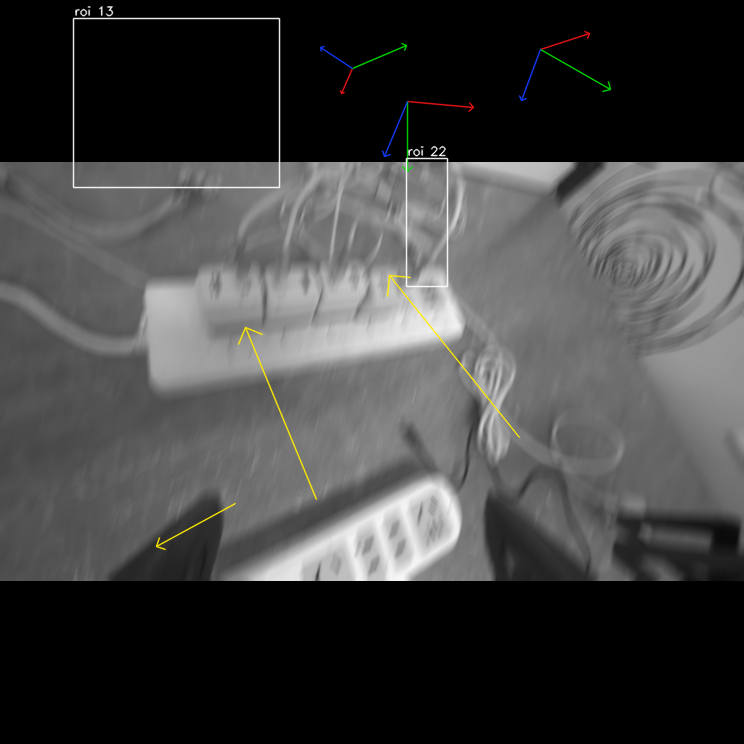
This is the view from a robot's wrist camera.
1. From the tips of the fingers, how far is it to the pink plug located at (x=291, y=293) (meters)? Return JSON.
{"result_m": 0.146}
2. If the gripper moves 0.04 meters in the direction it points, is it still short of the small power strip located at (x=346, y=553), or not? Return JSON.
{"result": true}
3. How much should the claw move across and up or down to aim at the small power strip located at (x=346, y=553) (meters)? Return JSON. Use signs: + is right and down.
{"right_m": -0.005, "down_m": 0.128}
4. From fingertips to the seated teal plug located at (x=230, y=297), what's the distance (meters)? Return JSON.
{"result_m": 0.146}
